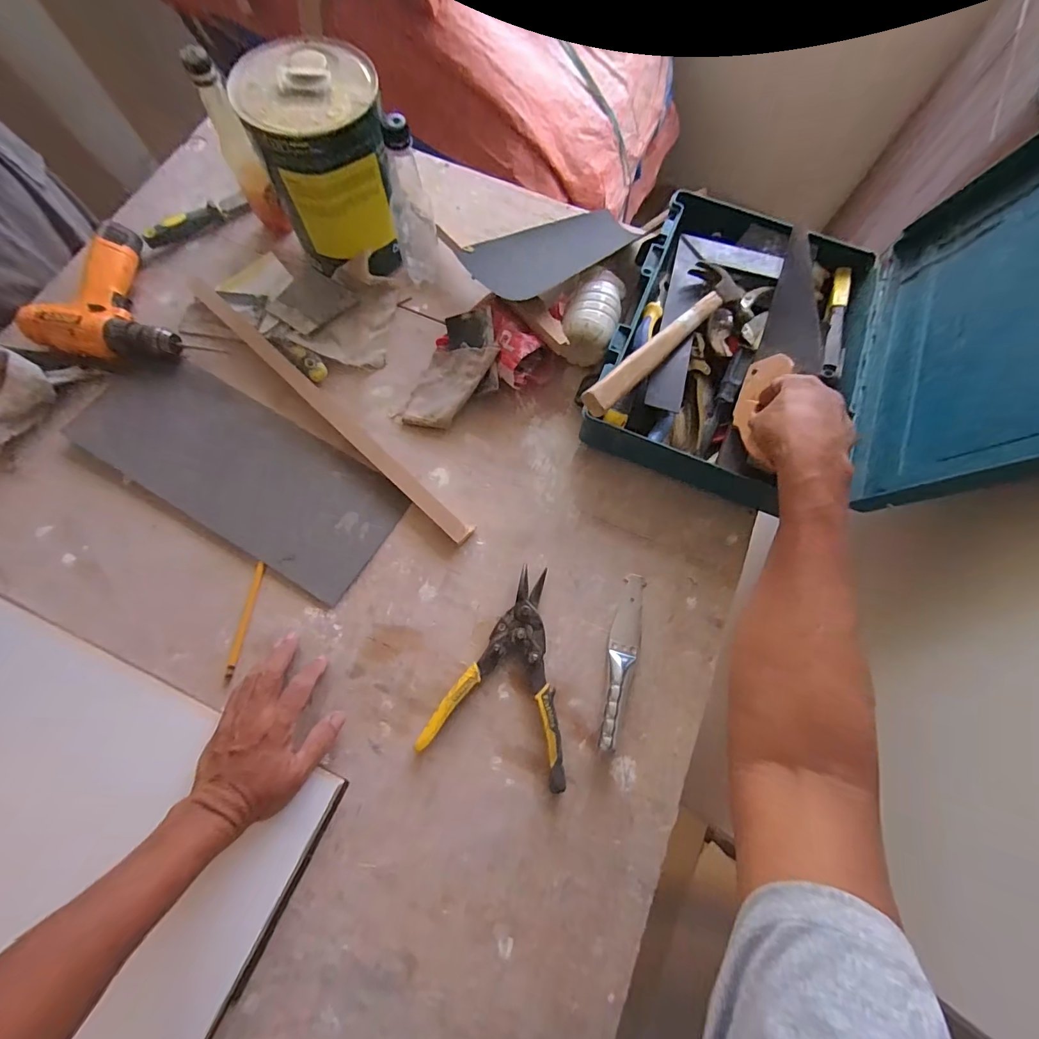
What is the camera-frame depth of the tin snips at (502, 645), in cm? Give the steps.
Edge pixels: (546, 569), (548, 768)
True size across the view ≈ 22.9 cm
Size in the image = √((548 − 546)² + (768 − 569)²) = 199 px
Focal length ≈ 440 px
Distance = focal length × true size ÷ size in the image = 440 × 22.9 ÷ 199 = 50.6 cm
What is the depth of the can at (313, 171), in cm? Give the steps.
Edge pixels: (297, 37), (327, 274)
True size across the view ≈ 31.9 cm
Size in the image = √((327 − 297)² + (274 − 37)²) = 239 px
Distance = focal length × true size ÷ size in the image = 440 × 31.9 ÷ 239 = 58.7 cm
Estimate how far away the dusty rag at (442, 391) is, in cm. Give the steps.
Edge pixels: (401, 422), (497, 346)
True size across the view ≈ 16.5 cm
Size in the image = √((497 − 401)² + (422 − 346)²) = 122 px
Distance = focal length × true size ÷ size in the image = 440 × 16.5 ÷ 122 = 59.5 cm
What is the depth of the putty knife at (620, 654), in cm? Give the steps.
Edge pixels: (634, 574), (607, 755)
True size across the view ≈ 21.2 cm
Size in the image = √((634 − 607)² + (755 − 574)²) = 183 px
Distance = focal length × true size ÷ size in the image = 440 × 21.2 ÷ 183 = 51.0 cm
